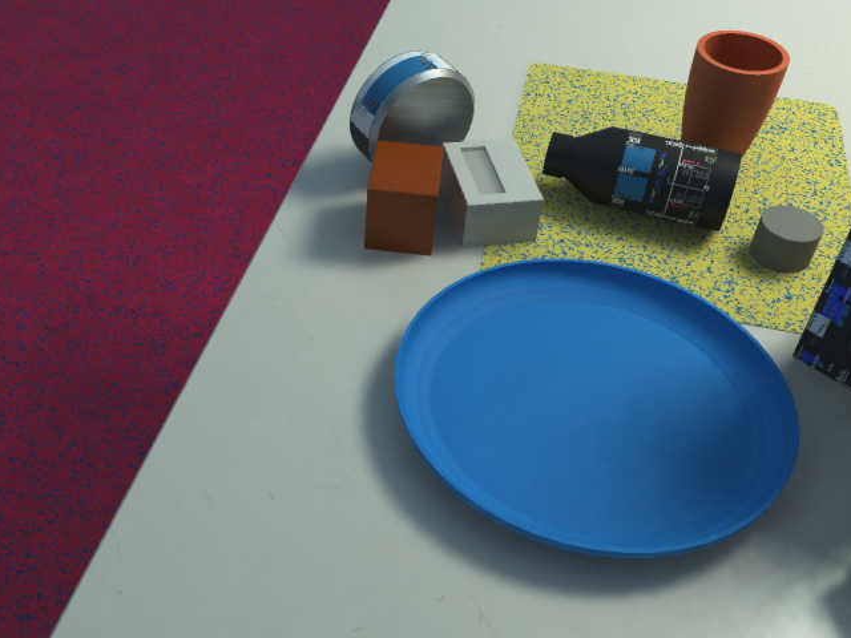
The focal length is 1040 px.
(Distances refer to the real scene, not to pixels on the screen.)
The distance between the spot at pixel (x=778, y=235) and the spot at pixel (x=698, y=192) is 0.056 metres.
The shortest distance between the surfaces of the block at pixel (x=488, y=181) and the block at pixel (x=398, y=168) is 0.006 metres.
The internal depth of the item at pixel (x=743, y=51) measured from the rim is 0.085 metres.
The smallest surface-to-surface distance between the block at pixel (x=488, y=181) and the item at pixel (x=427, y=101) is 0.011 metres.
